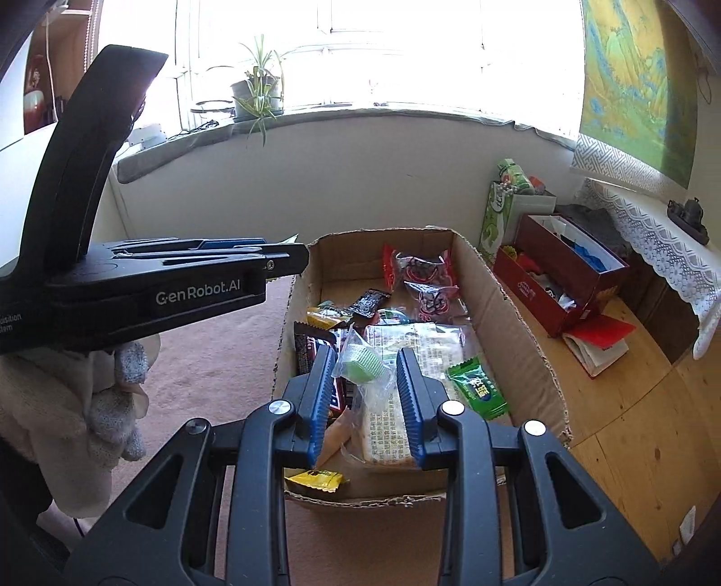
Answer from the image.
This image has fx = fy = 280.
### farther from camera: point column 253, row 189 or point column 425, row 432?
Point column 253, row 189.

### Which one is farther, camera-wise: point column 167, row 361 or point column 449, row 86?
Point column 449, row 86.

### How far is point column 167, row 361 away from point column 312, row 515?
218 mm.

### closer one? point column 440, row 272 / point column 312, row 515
Point column 312, row 515.

